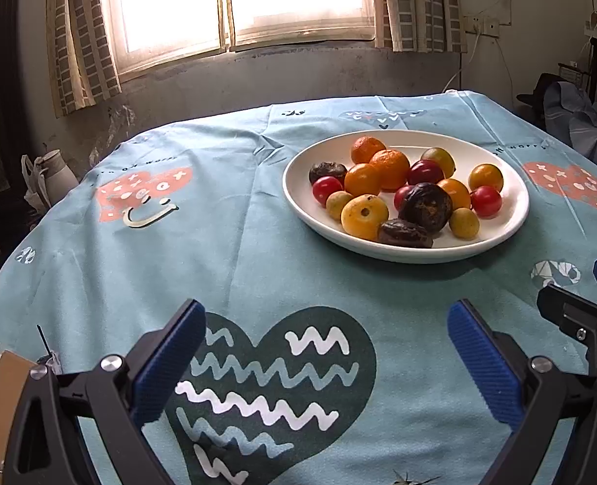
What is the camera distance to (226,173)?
1.241ft

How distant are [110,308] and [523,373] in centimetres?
27.5

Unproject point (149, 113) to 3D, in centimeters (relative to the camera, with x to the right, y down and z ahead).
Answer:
(-62.1, -50.6, 103.4)

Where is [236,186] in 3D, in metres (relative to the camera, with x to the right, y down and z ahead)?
(-0.075, -0.067, 0.352)

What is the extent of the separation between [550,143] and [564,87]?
2.431 feet

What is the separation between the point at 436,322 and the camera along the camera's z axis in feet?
0.597

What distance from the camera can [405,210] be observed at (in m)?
0.231

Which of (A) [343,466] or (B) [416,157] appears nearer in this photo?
(A) [343,466]

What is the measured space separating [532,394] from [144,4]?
1448 mm

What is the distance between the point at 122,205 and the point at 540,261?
46.4cm

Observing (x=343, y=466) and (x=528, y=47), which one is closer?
(x=343, y=466)

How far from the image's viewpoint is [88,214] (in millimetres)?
329

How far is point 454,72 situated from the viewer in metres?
0.936

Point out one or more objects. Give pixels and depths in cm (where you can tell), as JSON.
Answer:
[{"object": "teal tablecloth", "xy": [96, 287], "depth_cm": 23.6}, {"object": "long dark fruit", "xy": [405, 234], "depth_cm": 20.2}, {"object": "dark wrinkled fruit", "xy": [328, 172], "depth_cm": 30.7}, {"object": "white oval plate", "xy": [306, 209]}, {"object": "large dark round fruit", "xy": [426, 206], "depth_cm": 22.5}]

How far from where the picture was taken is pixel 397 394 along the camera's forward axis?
15.1 cm

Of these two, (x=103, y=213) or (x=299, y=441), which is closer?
(x=299, y=441)

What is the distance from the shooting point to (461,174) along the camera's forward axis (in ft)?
1.025

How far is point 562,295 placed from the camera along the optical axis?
0.100 m
